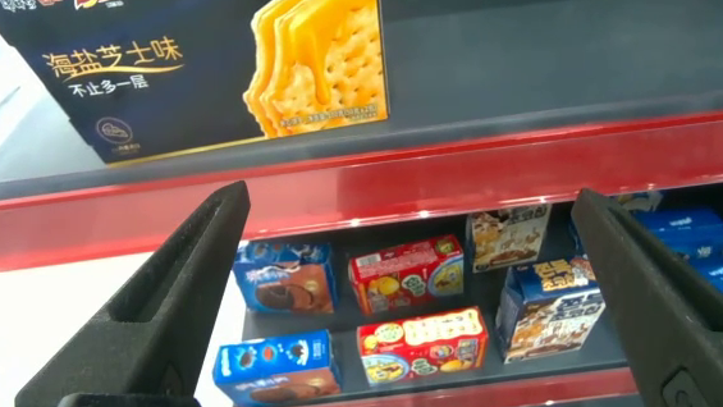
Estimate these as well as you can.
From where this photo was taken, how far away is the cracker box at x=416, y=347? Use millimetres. Looks like 458 millimetres.
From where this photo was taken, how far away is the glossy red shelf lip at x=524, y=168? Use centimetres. It's roughly 22.6 centimetres from the lens.
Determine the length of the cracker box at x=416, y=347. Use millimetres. I'd guess 140 millimetres.
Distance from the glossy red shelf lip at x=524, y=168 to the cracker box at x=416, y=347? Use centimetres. I get 28.7 centimetres.
